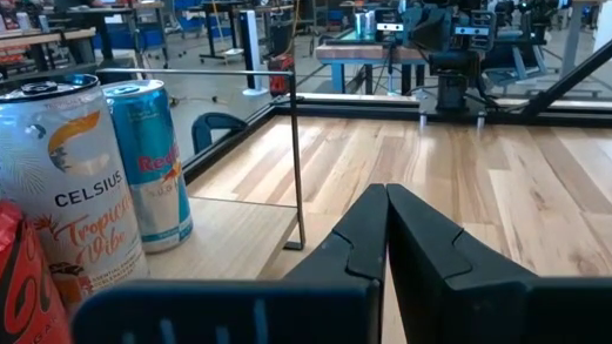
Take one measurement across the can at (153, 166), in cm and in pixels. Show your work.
True span ≈ 13.9 cm
Opposite edges: (132, 81), (174, 246)
Span in pixels = √((174 - 132)² + (246 - 81)²) = 170 px
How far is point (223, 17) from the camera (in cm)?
490.9
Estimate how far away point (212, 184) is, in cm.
52.9
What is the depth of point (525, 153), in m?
0.599
